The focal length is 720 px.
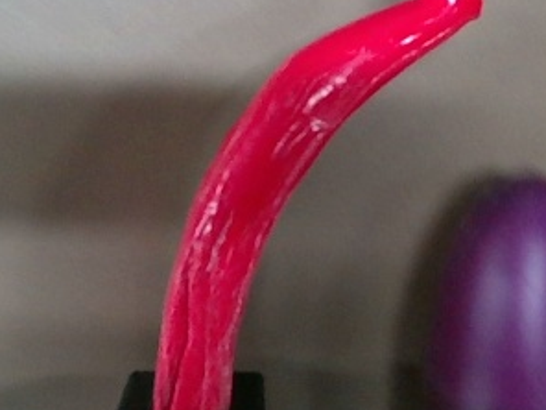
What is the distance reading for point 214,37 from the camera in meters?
0.15

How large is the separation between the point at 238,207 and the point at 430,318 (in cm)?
7.0

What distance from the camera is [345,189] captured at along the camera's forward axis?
0.549ft

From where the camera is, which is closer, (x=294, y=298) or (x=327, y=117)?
(x=327, y=117)

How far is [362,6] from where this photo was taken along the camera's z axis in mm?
156

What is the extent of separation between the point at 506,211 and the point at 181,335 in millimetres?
74

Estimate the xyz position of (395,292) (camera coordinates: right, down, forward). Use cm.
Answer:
(3.0, 2.1, 17.8)

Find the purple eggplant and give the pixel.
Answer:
[510,381]

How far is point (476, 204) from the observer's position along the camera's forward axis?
0.540ft

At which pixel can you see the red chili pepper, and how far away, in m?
[270,176], 0.136 m

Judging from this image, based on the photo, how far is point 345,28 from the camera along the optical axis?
139mm

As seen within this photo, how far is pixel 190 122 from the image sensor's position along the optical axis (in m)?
0.15

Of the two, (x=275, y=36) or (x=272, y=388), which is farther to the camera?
(x=272, y=388)

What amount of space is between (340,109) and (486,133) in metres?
0.05

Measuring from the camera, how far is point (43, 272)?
155 mm

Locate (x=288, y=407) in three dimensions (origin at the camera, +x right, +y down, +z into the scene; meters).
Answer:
(0.004, 0.049, 0.179)

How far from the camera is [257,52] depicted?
0.15 m

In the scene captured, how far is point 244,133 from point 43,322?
64 mm

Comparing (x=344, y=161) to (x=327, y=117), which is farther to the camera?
(x=344, y=161)
